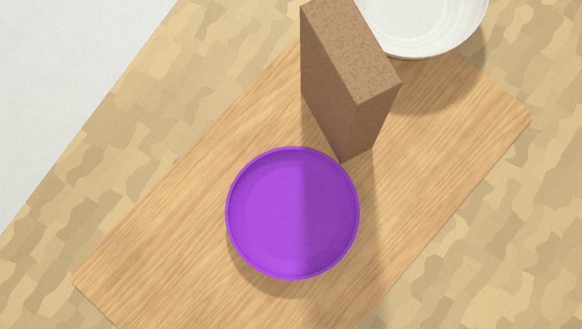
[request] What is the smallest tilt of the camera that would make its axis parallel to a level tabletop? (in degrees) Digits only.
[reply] 78
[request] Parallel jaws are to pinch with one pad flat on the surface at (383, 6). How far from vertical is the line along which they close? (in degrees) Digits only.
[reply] 0
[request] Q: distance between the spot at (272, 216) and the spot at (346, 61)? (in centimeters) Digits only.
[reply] 24.7
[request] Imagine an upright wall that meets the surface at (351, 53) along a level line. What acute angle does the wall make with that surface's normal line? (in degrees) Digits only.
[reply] 0
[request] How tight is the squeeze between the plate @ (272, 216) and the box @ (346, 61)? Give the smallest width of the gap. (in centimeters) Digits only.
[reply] 0.5
